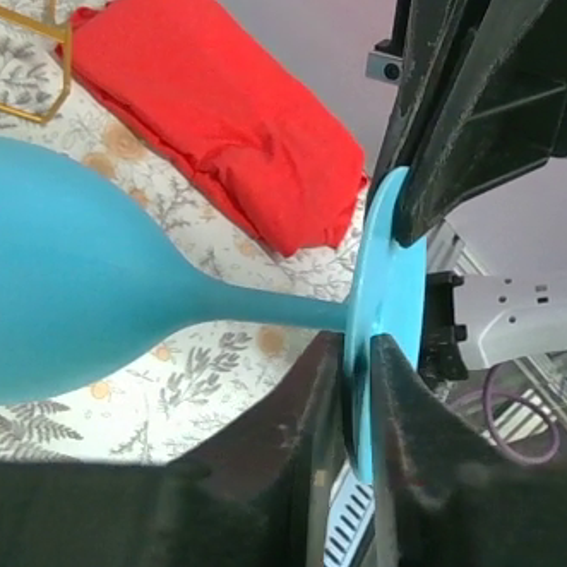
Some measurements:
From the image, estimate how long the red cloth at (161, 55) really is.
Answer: My estimate is 30.7 centimeters.
